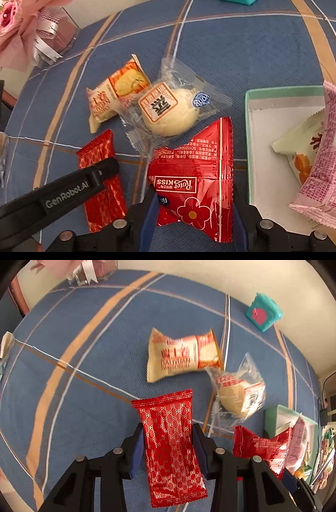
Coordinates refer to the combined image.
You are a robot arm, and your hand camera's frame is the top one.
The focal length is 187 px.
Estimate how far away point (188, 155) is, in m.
0.111
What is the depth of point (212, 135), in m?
0.112
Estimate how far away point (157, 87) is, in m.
0.155
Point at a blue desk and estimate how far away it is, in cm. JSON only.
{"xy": [263, 53], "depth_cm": 19.6}
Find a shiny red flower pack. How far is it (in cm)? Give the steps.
Position in the image: (198, 174)
Edges: (147, 178), (233, 180)
Apparent size = √((233 − 147)² + (180 − 178)²) = 86 px
Real size ≈ 5.3 cm
Distance from the camera = focal length × real size / apparent size = 187 × 5.3 / 86 = 11.5 cm
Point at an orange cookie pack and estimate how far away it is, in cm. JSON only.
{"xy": [115, 95], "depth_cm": 20.3}
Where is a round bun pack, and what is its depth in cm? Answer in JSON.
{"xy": [170, 115], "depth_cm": 15.7}
